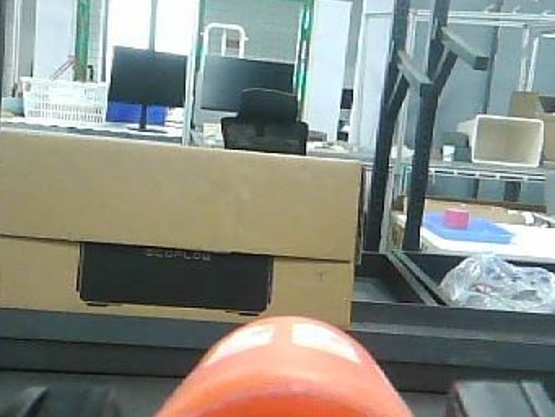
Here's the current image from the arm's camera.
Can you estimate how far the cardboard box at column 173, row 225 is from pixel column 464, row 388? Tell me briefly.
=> roughly 88.9 centimetres
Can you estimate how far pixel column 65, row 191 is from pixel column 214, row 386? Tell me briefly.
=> roughly 89.9 centimetres
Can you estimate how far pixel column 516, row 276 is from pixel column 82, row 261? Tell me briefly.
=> roughly 101.4 centimetres
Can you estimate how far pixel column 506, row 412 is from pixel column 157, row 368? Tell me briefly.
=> roughly 91.9 centimetres
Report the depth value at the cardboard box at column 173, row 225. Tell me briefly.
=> 97.6 centimetres.
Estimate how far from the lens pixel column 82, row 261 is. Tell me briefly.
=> I'd estimate 97.0 centimetres.
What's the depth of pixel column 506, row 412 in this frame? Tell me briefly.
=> The camera is 9.5 centimetres from pixel column 506, row 412.
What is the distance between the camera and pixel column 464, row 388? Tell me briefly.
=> It's 10.0 centimetres away.
